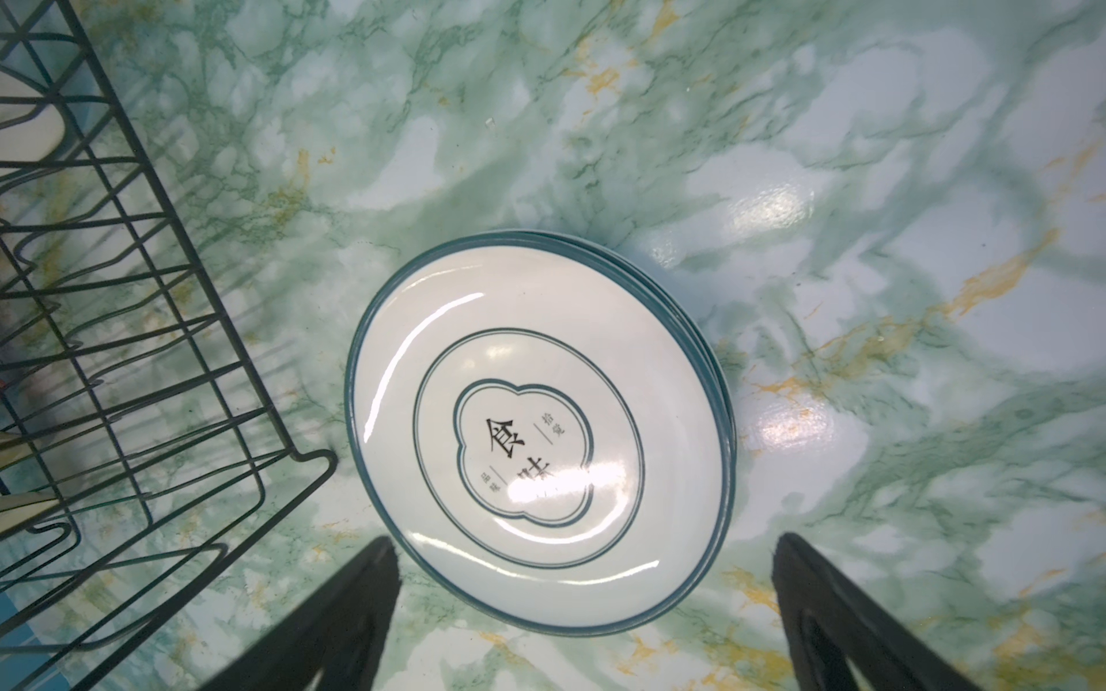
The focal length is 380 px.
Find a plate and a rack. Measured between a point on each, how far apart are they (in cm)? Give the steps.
Plate: pixel (539, 416), depth ≈ 17.5 cm
Rack: pixel (147, 450), depth ≈ 31.0 cm
Gap across the image ≈ 33.5 cm
Depth gap = 31.0 - 17.5 = 13.5 cm
Total distance = √(gap across the image² + depth gap²) = √(33.5² + 13.5²) = 36.1 cm
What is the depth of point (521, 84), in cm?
16.4
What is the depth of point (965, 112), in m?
0.129
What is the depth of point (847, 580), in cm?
6.8
